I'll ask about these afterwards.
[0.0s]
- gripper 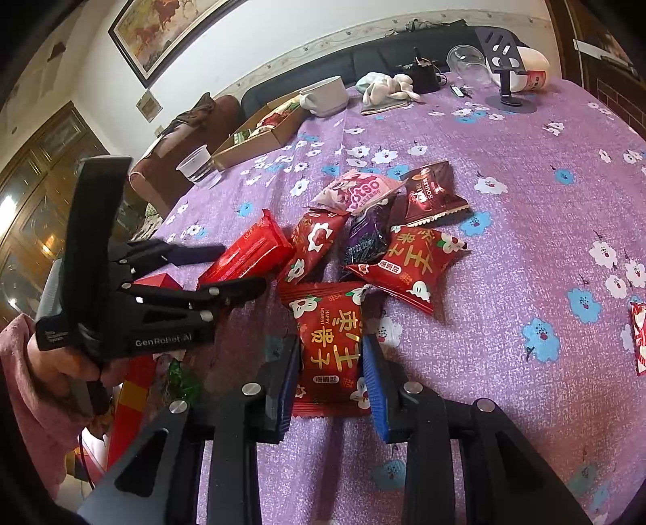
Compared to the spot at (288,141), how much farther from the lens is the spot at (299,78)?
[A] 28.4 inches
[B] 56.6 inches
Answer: [A] 28.4 inches
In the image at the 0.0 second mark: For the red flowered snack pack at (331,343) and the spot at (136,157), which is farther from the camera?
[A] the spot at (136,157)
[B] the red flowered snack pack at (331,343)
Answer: [A] the spot at (136,157)
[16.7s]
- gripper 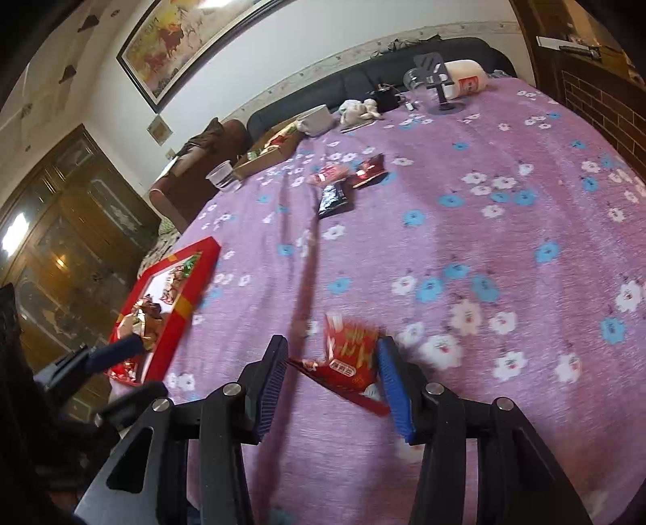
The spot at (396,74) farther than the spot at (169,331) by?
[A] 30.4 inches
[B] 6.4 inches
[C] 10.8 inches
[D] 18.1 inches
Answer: [A] 30.4 inches
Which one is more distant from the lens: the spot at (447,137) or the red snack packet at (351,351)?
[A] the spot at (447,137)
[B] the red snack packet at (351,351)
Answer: [A] the spot at (447,137)
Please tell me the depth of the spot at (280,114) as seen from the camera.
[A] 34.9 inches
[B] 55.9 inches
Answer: [B] 55.9 inches
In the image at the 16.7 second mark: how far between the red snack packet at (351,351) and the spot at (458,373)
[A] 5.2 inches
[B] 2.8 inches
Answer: [B] 2.8 inches
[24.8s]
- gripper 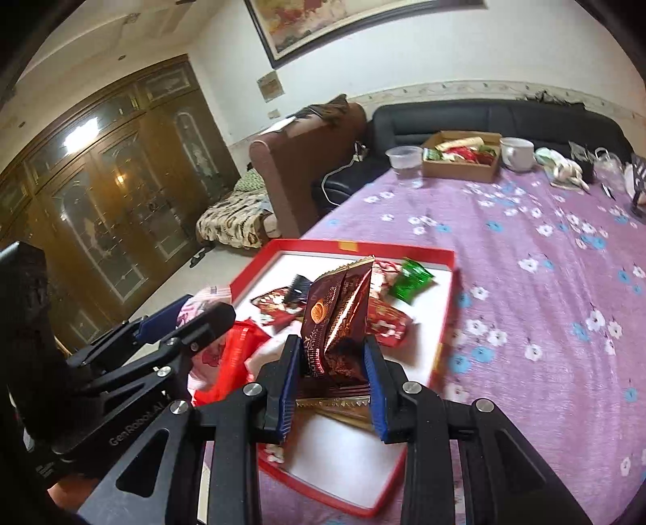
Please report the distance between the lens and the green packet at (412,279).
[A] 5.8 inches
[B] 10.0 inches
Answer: [B] 10.0 inches
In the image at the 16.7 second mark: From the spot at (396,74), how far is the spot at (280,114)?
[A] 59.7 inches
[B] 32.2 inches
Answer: [B] 32.2 inches
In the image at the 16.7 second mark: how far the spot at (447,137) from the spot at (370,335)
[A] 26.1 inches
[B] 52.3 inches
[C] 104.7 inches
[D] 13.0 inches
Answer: [D] 13.0 inches
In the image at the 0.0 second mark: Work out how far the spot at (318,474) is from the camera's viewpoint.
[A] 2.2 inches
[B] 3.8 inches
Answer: [B] 3.8 inches
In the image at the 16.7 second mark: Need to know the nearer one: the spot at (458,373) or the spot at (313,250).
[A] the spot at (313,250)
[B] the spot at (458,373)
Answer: [B] the spot at (458,373)
